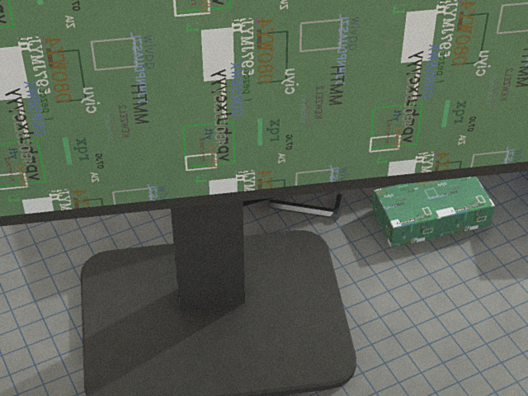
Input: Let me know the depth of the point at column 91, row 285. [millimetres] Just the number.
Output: 912
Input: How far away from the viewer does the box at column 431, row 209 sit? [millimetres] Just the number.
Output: 951
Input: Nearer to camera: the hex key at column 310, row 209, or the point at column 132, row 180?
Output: point at column 132, row 180
